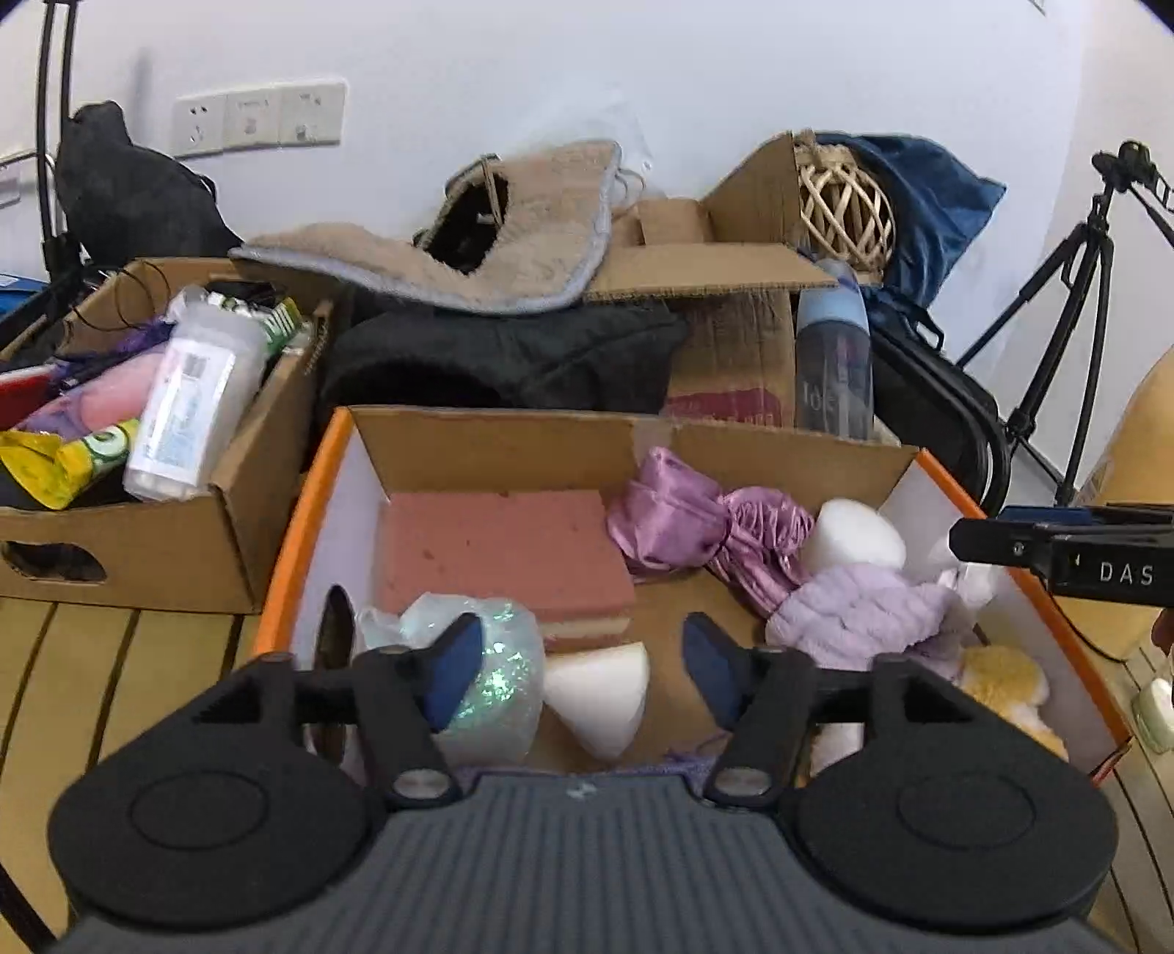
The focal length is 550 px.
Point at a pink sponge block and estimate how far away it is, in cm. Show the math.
Pixel: (544, 551)
Edges: (376, 570), (626, 570)
Size in the image = 626 − 376 = 250 px
Physical size ≈ 10.3 cm
Depth = focal length × physical size / size in the image = 550 × 10.3 / 250 = 22.7 cm
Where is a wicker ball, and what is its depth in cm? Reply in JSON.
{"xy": [845, 213], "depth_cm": 58.7}
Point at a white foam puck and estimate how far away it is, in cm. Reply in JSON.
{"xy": [596, 693], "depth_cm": 18.2}
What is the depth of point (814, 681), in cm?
8.6
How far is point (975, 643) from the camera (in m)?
0.213
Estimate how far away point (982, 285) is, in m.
0.860
